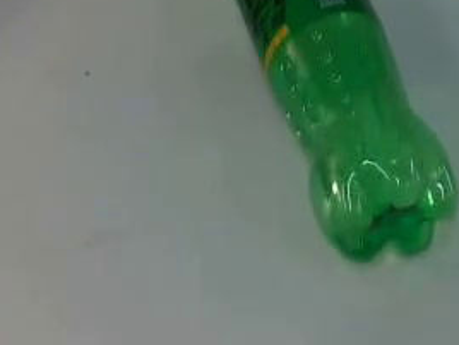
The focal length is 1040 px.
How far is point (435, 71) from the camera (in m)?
0.501
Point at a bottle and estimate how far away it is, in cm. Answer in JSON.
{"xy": [381, 184], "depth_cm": 42.1}
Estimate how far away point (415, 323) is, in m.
0.434
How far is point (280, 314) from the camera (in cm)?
44.2
